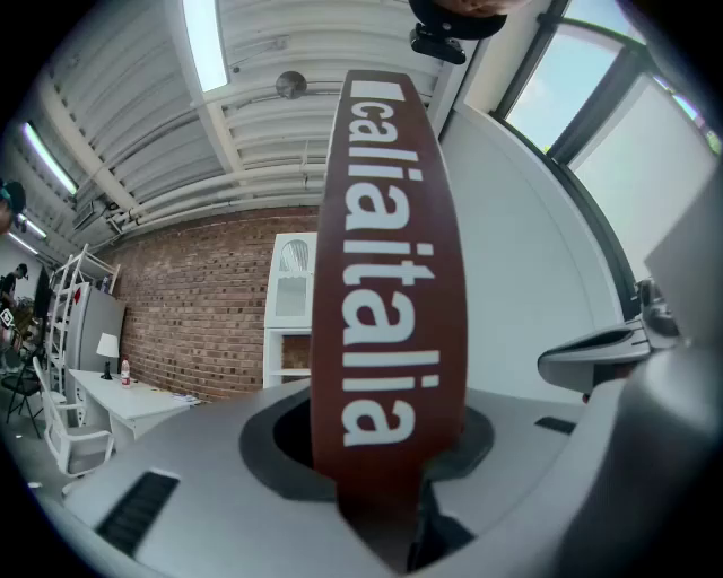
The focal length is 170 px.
(1) Answer this for the image: the spot at (307, 234) closer to the camera than the spot at (247, 276)?
a: No
b: Yes
Solution: b: Yes
(2) The spot at (229, 376) is how far from the spot at (218, 276)?
a: 2.9 feet
b: 1.8 feet
Solution: a: 2.9 feet
(3) Let me know the depth of the spot at (229, 376).
a: 4.8 feet
b: 6.9 feet
c: 3.4 feet
Solution: c: 3.4 feet
